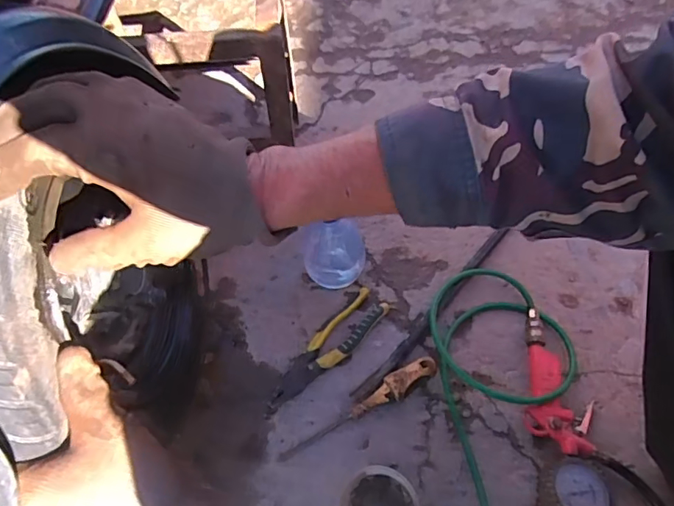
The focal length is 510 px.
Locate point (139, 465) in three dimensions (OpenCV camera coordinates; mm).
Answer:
(-119, 128, 307)

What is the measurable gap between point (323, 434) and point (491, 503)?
7.85 inches

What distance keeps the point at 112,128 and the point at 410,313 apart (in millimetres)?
488

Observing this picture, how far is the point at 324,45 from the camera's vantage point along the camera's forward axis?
103.3cm

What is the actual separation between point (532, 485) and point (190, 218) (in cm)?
48.7

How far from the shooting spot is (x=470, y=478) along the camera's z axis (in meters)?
0.570

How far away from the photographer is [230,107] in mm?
950

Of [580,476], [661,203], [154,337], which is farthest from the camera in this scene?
[580,476]

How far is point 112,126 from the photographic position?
275mm

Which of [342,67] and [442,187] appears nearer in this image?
[442,187]

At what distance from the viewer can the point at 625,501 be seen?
0.546m

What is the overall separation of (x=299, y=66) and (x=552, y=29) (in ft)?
1.717

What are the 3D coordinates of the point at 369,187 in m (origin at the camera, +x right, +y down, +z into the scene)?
(0.021, -0.041, 0.321)

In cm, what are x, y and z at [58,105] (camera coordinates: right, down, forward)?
(-14.8, -7.8, 27.1)

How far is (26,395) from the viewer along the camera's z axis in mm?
291

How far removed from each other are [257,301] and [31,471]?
16.88 inches

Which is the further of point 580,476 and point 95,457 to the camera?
point 580,476

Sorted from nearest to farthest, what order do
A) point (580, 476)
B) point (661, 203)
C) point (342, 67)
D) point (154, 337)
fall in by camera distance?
point (661, 203) → point (154, 337) → point (580, 476) → point (342, 67)

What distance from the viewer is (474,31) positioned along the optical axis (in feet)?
3.418

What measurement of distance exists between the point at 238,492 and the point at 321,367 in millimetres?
169

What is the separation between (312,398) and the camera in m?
0.629

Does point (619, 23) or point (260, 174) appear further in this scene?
point (619, 23)

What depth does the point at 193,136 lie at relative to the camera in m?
0.298
